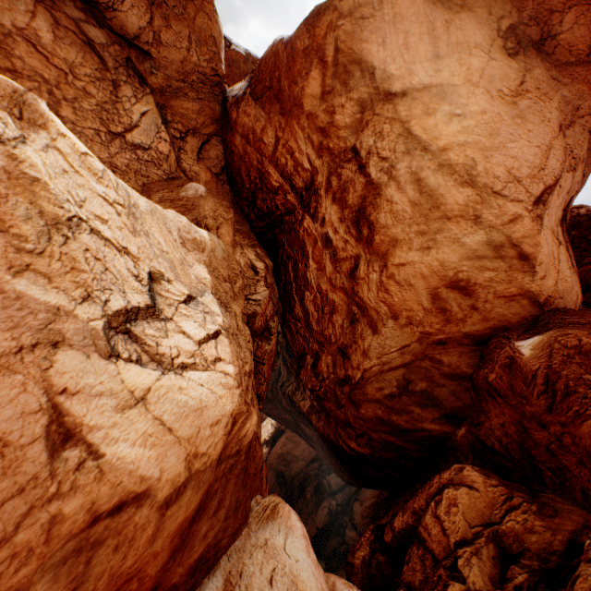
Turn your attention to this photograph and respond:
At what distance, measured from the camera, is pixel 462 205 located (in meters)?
11.0

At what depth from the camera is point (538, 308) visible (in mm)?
12195

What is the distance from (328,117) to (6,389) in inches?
539

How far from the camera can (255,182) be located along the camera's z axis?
17.8 meters

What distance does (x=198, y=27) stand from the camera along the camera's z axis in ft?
58.2

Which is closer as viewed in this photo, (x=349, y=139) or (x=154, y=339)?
(x=154, y=339)

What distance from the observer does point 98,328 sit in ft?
15.5

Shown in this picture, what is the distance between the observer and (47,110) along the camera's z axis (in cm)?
497

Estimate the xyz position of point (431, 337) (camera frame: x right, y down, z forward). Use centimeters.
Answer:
(577, 178, 1251)

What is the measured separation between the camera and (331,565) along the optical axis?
73.3 feet

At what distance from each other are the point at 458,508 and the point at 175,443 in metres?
9.05

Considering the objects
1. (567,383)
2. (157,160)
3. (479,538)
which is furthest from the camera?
(157,160)

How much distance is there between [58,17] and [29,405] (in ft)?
50.3

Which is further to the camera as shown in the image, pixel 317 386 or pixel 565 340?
pixel 317 386

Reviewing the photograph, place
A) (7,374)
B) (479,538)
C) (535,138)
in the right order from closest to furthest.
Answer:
1. (7,374)
2. (479,538)
3. (535,138)

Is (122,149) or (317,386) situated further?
(317,386)

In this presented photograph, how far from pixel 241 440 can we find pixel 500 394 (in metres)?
10.5

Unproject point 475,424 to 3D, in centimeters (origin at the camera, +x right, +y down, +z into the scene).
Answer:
(769, 552, 1266)

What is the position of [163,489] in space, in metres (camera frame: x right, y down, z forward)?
(-2.12, 3.13, 4.75)

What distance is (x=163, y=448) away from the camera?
16.0ft

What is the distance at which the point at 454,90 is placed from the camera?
1073 cm

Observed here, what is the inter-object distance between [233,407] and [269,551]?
9.16 ft

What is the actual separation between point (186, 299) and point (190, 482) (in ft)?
12.2
